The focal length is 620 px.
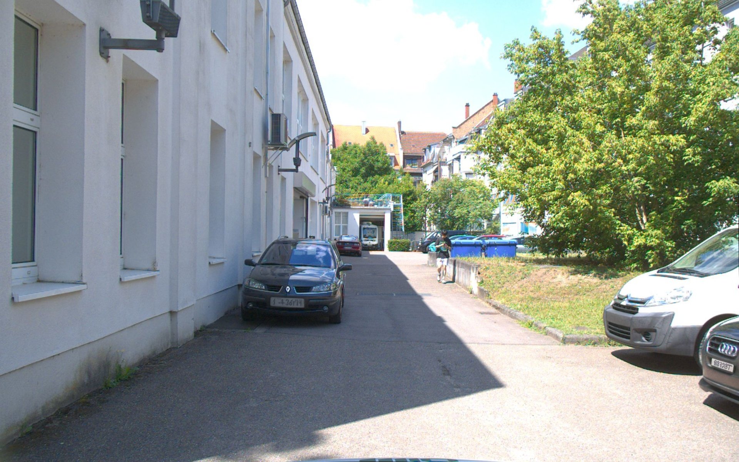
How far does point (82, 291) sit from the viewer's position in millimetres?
5393

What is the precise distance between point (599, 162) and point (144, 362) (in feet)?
42.4

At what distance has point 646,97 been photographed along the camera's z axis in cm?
1590

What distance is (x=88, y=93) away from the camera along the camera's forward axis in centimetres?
566

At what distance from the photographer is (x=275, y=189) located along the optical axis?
57.1 feet

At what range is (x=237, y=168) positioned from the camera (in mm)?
12364

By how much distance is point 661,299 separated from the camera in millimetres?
7671

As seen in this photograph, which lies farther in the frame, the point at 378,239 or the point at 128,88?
the point at 378,239

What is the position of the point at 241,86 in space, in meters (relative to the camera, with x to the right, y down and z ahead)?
(-2.73, -2.73, 12.62)

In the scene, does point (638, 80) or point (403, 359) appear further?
point (638, 80)

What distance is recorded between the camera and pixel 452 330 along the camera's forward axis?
10659 mm

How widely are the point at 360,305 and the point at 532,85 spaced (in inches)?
365

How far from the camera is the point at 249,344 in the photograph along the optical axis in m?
8.85

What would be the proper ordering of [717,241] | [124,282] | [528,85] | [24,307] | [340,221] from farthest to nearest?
[340,221]
[528,85]
[717,241]
[124,282]
[24,307]

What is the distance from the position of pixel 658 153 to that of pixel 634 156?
1.85ft

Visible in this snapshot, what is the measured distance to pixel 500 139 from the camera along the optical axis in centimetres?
1893

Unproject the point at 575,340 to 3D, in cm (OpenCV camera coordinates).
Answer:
(307, 166, 956)

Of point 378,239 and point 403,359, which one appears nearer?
point 403,359

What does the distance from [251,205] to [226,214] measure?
1.97 metres

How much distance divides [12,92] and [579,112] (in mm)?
15537

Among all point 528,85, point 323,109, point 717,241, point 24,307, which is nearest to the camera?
point 24,307

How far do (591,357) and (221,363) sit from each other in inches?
195

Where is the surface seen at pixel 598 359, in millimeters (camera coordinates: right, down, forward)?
(2988, 1689, 8334)
